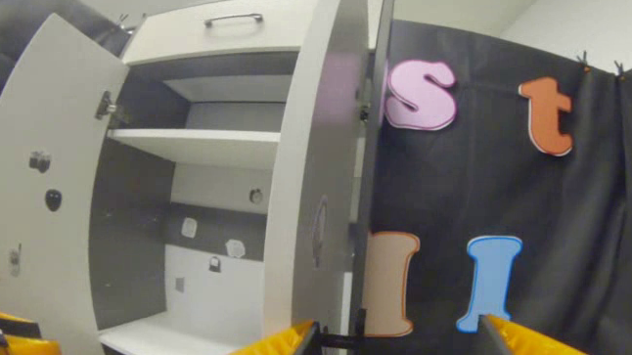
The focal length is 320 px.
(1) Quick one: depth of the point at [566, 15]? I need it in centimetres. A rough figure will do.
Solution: 95 cm
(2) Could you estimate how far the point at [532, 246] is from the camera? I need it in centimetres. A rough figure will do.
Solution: 58 cm
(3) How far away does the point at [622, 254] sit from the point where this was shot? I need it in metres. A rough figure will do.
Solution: 0.46 m
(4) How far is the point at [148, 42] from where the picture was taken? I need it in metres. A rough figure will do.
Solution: 0.49 m
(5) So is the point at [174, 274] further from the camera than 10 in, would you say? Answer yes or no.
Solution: Yes
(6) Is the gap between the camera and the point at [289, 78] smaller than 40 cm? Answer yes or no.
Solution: No
